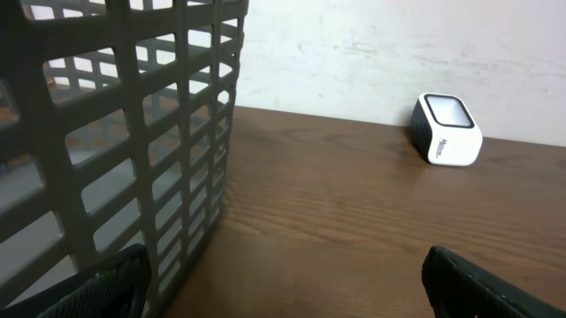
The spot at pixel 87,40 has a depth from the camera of 0.090 metres.
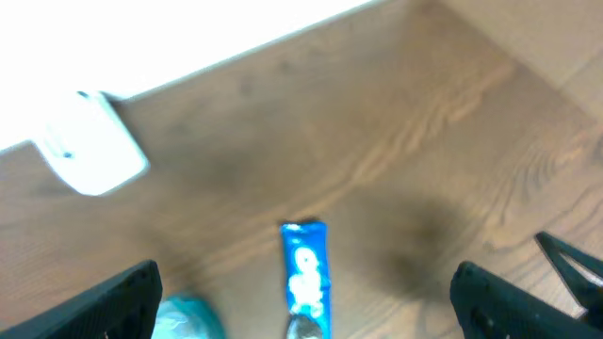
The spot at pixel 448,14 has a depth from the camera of 0.735 metres.
